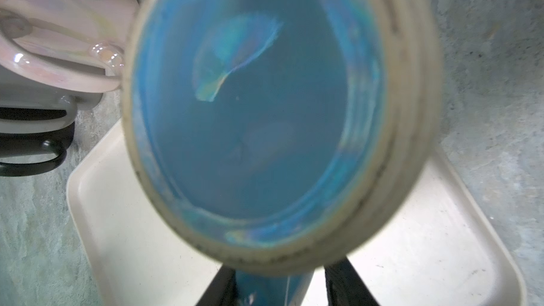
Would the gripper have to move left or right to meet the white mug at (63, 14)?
left

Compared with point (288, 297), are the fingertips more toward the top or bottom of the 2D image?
top

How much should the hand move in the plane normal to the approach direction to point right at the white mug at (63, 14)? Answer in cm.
17.4 to the left, 9.8 up

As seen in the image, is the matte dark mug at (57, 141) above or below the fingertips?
above

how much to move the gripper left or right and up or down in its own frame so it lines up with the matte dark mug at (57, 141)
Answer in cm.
28.8 to the left, 3.0 down

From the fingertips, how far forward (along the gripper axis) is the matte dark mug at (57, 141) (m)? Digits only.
0.161

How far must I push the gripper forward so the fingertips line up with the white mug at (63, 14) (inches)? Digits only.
4.6

